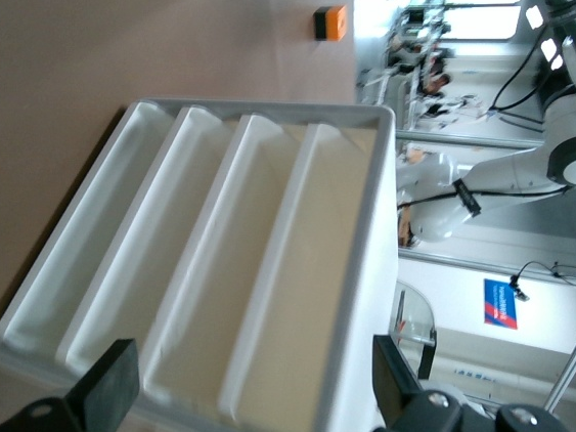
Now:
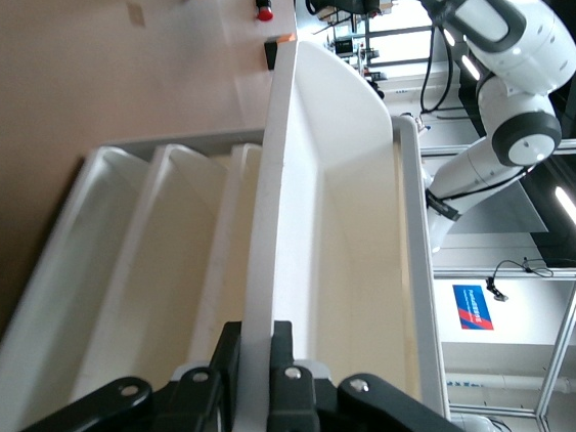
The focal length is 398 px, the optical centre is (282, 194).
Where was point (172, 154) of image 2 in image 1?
[193, 114]
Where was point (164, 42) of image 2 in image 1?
[208, 10]
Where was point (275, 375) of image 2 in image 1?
on the gripper
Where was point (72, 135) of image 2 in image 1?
[116, 88]
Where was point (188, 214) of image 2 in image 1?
[200, 165]
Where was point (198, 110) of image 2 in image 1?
[234, 74]
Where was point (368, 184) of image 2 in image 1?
[348, 162]
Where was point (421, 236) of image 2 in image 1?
[368, 210]
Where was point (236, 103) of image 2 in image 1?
[275, 71]
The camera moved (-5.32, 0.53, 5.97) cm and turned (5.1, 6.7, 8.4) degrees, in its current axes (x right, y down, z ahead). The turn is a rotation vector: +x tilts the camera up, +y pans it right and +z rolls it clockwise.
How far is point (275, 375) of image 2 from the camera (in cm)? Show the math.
Match in image 1: it moves with the camera, so can't triangulate
Depth by eye ≈ 11.8 cm
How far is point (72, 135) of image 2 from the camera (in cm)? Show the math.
Match in image 1: (116, 88)
Lens distortion: small
Without the rotation = (116, 88) rotated by (-5.1, -6.7, -8.4) degrees = (50, 150)
Parallax in x = 50 − 72 = -22 px
Pixels from centre = 50 − 282 = -232 px
Depth = (focal length × move right − pixels from centre × move ahead) / parallax = (398 × (-5.32) − (-232) × 5.97) / (-22) = (-2117.36 − (-1385.04)) / (-22) = -732.32 / (-22) = 33.3 cm
